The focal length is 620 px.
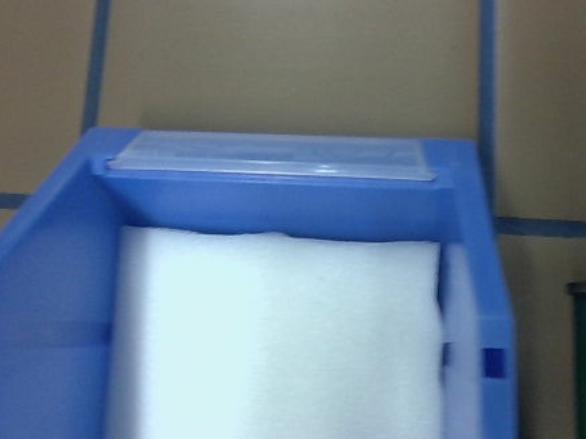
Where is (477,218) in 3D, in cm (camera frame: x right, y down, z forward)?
(7.7, 0.0, 25.4)

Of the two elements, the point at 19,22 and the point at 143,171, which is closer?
the point at 143,171

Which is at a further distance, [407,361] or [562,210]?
[562,210]

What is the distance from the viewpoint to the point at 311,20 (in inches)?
15.23

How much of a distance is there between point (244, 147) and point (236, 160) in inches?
0.50

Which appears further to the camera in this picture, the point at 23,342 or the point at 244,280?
the point at 244,280

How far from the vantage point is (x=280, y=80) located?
0.383 meters

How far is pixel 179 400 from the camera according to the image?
0.324 metres

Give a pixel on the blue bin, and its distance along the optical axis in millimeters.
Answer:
(278,178), 300 millimeters

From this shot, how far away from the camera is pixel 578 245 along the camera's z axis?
337 millimetres

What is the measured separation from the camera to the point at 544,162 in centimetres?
34.8

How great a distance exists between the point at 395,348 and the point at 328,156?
0.336 feet

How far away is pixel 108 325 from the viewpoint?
335 millimetres

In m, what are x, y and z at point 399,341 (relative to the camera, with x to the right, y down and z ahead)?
(0.054, 0.062, 0.313)

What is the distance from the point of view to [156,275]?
1.112ft

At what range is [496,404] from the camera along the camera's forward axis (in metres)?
0.201

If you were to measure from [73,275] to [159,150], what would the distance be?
7.3 centimetres

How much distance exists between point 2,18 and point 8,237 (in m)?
0.217
